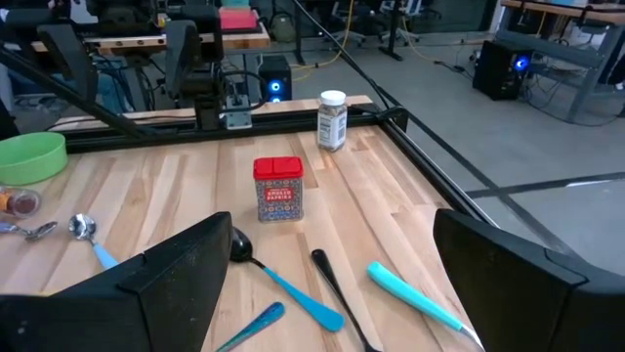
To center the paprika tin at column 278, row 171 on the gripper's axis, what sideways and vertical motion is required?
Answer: Left by 2.1in, down by 3.4in.
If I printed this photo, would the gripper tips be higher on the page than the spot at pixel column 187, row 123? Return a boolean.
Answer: False.
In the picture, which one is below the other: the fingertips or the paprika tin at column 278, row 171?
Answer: The fingertips.
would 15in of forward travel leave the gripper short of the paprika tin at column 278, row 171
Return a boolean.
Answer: False
